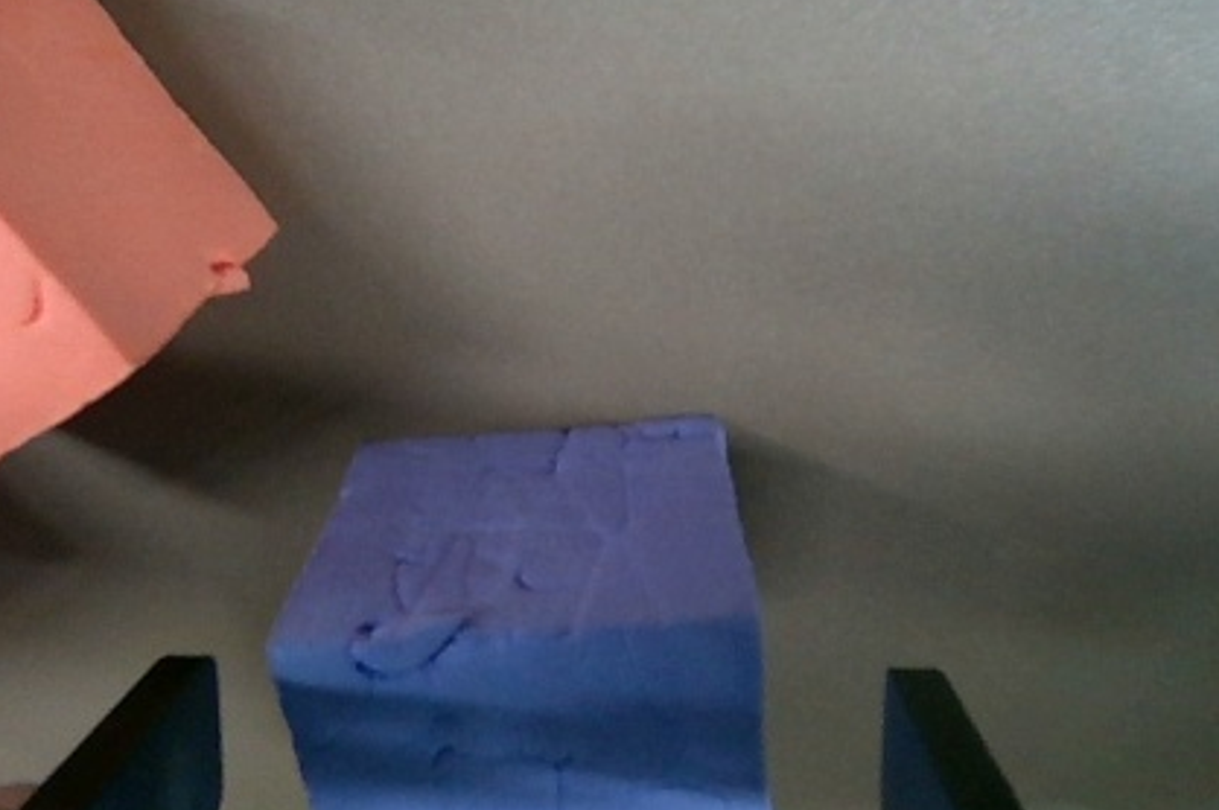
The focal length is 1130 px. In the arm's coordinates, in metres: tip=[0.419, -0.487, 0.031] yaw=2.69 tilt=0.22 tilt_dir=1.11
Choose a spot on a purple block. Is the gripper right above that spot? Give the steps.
Purple block: at (535, 721)
Going straight down, the gripper lands at: (553, 725)
Error right in the image ~ 0.000 m
Error up in the image ~ 0.017 m
Image right, in the arm's axes = (cos(yaw), sin(yaw)) = (cos(2.69), sin(2.69)) = (-0.900, 0.436)
Image up, in the arm's axes = (-sin(yaw), cos(yaw)) = (-0.436, -0.900)
Move = error right * image right + error up * image up = 0.000 * (-0.900, 0.436) + 0.017 * (-0.436, -0.900) = (-0.007, -0.015) m
Goal = tip + move = (0.419, -0.487) + (-0.007, -0.015) = (0.412, -0.502) m
Length of the move = sqrt((-0.007)**2 + (-0.015)**2) = 0.017 m
Lined up (within 0.02 m)? 0.017 < 0.02, so yes
